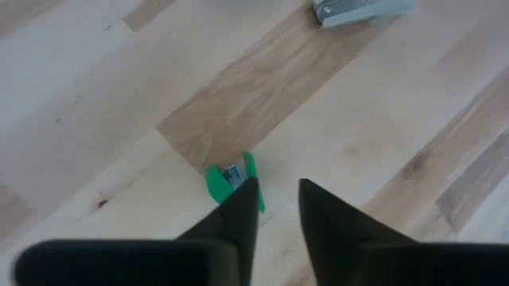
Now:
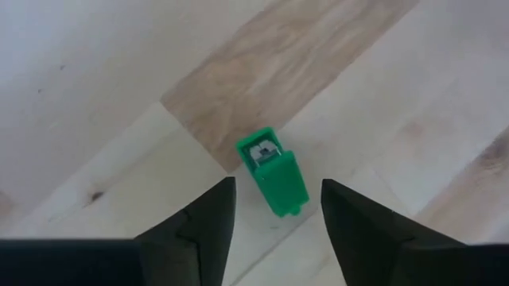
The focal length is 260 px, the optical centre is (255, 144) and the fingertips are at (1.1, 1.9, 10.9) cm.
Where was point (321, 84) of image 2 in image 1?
[282, 116]
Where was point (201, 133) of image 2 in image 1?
[188, 153]
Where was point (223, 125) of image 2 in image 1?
[206, 147]
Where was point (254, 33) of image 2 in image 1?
[230, 76]
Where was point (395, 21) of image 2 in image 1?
[339, 68]
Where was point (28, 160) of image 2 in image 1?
[46, 174]
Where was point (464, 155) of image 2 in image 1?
[389, 169]
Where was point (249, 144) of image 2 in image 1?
[226, 162]
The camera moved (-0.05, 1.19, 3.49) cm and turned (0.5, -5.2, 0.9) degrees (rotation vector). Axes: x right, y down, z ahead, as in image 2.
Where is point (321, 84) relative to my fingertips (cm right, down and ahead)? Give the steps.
In image 1: (282, 116)
Lens distortion: small
Without the rotation = (282, 116) rotated by (-0.5, 5.2, -0.9) degrees = (306, 117)
Parallax in y = 117 - 84 = 33 px
Pixels from centre = 117 - 144 = -27 px
Depth = (focal length · move down - pixels from centre · move ahead) / parallax = (260 · 1.19 - (-27) · 3.49) / 33 = (309.4 - (-94.23)) / 33 = 403.63 / 33 = 12.2 cm
Right of the camera = (x - centre x) · depth / focal length = (321 - 255) · 12.2 / 260 = 3.1 cm
Down from the camera = (y - centre y) · depth / focal length = (84 - 144) · 12.2 / 260 = -2.8 cm
Offset = (right, down, depth) - fingertips = (3.1, -2.8, 12.2) - (1.1, 1.9, 10.9) = (2.0, -4.7, 1.3) cm
Between the fingers? no
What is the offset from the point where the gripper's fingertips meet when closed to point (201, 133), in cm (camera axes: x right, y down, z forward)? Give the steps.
In image 1: (188, 153)
Lens distortion: small
Without the rotation = (188, 153) rotated by (-0.5, 5.2, -0.9) degrees = (213, 156)
Parallax in y = 156 - 133 = 23 px
Pixels from centre = 156 - 144 = 12 px
Depth = (focal length · move down - pixels from centre · move ahead) / parallax = (260 · 1.19 - 12 · 3.49) / 23 = (309.4 - 41.88) / 23 = 267.52 / 23 = 11.6 cm
Right of the camera = (x - centre x) · depth / focal length = (201 - 255) · 11.6 / 260 = -2.4 cm
Down from the camera = (y - centre y) · depth / focal length = (133 - 144) · 11.6 / 260 = -0.5 cm
Offset = (right, down, depth) - fingertips = (-2.4, -0.5, 11.6) - (1.1, 1.9, 10.9) = (-3.5, -2.4, 0.7) cm
Between the fingers? no
